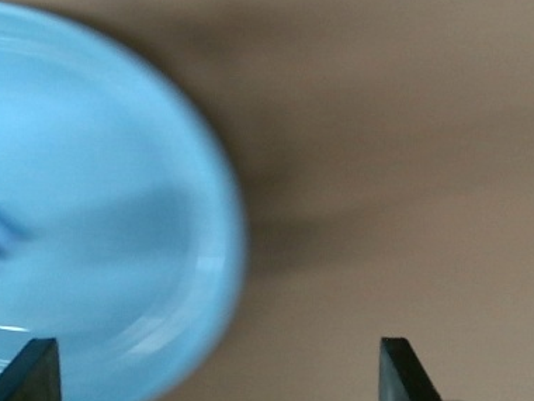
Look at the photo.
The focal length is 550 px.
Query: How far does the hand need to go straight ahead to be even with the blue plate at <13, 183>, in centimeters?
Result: 6.5 cm
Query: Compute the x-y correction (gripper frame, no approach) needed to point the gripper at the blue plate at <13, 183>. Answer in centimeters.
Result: left 9.1 cm / up 4.0 cm
